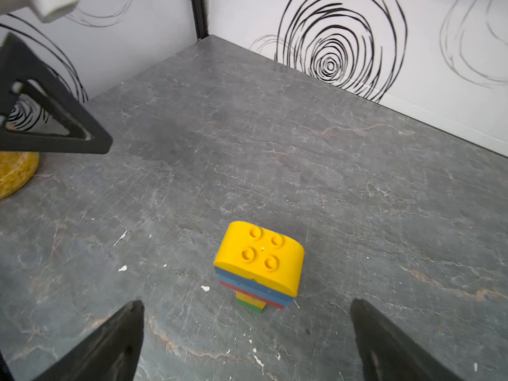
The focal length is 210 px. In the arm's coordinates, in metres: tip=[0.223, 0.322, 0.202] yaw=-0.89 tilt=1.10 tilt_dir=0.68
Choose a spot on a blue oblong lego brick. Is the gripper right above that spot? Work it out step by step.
Blue oblong lego brick: at (262, 294)
Where the gripper would land: (246, 341)
Error right in the image: about 0.011 m
Error up in the image: about 0.023 m
Image right, in the arm's axes = (cos(yaw), sin(yaw)) = (cos(-0.89), sin(-0.89)) = (0.629, -0.777)
Image up, in the arm's axes = (-sin(yaw), cos(yaw)) = (0.777, 0.629)
Move = error right * image right + error up * image up = 0.011 * (0.629, -0.777) + 0.023 * (0.777, 0.629) = (0.025, 0.006) m
Target = tip + move = (0.223, 0.322) + (0.025, 0.006) = (0.248, 0.328) m
Length of the move = sqrt(0.025^2 + 0.006^2) = 0.026 m
Lined up (within 0.02 m)? 0.026 >= 0.02, so no
